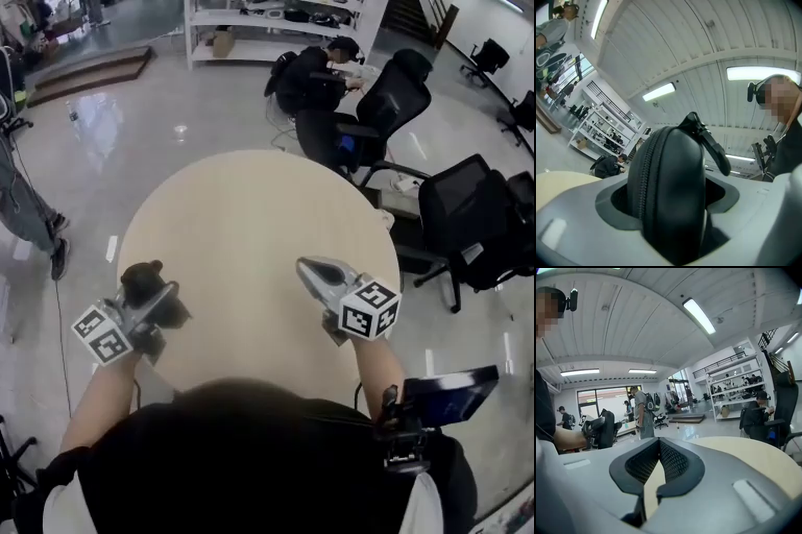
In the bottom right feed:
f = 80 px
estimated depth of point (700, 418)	11.2 ft
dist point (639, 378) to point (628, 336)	10.1 ft
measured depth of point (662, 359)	9.9 ft
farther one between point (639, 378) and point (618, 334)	point (639, 378)
